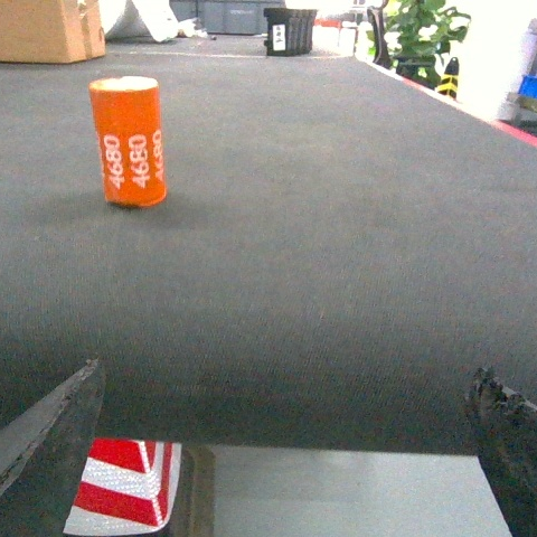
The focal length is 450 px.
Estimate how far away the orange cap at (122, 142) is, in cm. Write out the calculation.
Physical size ≈ 4.1 cm
Opposite edges: (100, 144), (161, 139)
Size in pixels = √((161 − 100)² + (144 − 139)²) = 61 px
Distance from the camera = focal length × physical size / size in pixels = 450 × 4.1 / 61 = 30.2 cm
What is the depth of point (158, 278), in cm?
24.3
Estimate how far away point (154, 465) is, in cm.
68.2
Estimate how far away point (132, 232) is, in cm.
28.7
